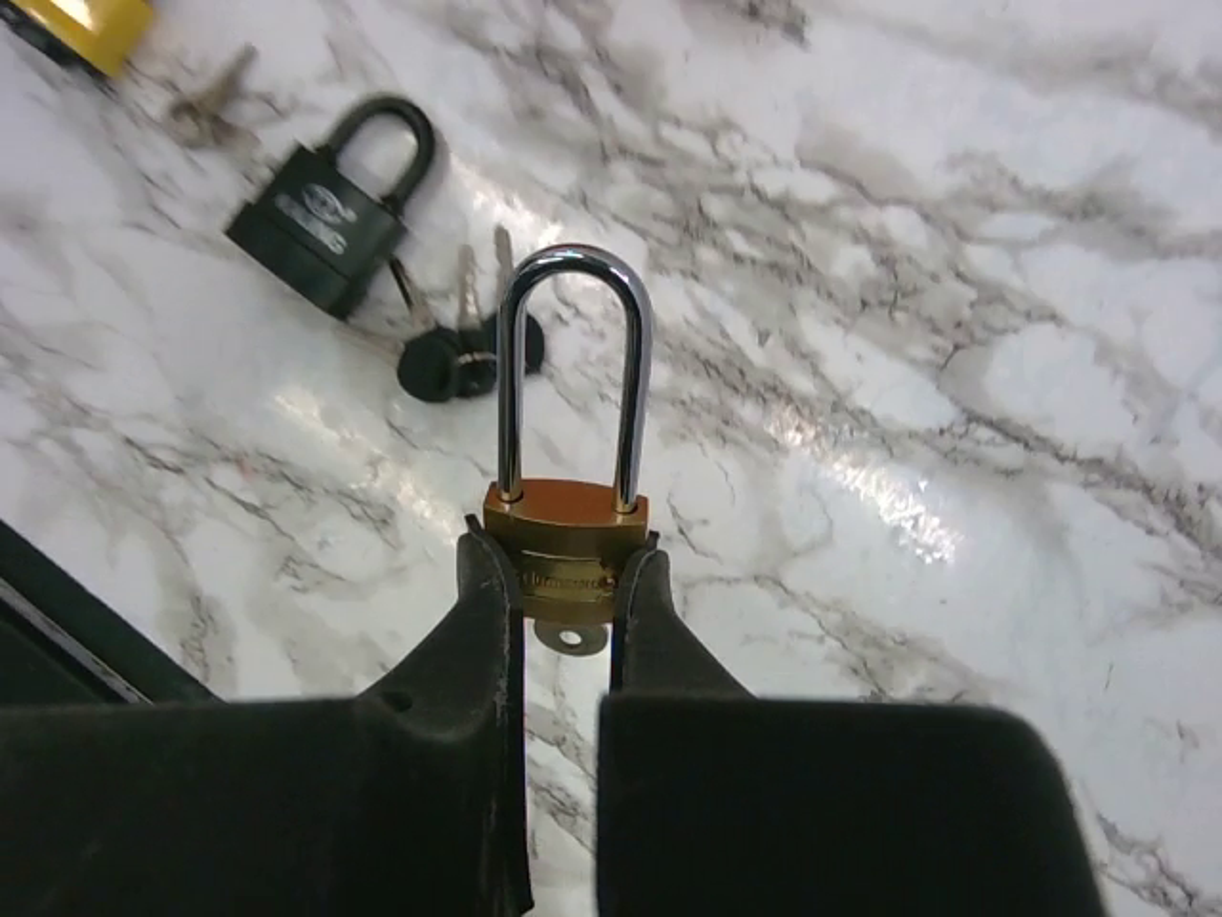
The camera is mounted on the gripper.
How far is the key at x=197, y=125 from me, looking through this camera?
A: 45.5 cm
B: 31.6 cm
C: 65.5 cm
B
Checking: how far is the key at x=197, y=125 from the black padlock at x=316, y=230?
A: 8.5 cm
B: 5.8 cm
A
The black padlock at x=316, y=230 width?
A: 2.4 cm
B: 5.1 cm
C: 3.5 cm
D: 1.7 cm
B
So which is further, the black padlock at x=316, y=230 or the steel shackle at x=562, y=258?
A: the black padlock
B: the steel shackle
A
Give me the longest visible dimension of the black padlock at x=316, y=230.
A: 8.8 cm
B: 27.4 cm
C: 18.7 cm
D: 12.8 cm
A
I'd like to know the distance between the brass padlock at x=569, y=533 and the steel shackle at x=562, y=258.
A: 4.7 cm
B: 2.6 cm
A
